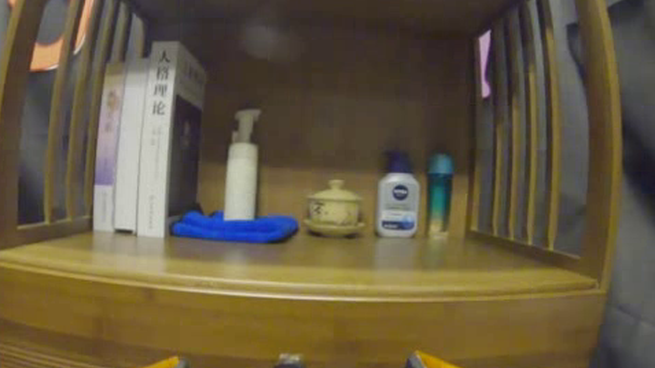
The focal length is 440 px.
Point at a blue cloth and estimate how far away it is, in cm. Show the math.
Location: (256, 232)
Edges: (173, 225), (296, 230)
Size in the image = sqrt((296 - 173)**2 + (230 - 225)**2) = 123 px
Real size ~ 14.9 cm
Depth = focal length * real size / size in the image = 440 * 14.9 / 123 = 53.3 cm
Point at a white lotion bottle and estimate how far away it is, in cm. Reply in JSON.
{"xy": [243, 153], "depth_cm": 61.9}
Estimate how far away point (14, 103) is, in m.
0.327
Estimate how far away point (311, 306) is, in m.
0.306
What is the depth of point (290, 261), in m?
0.409
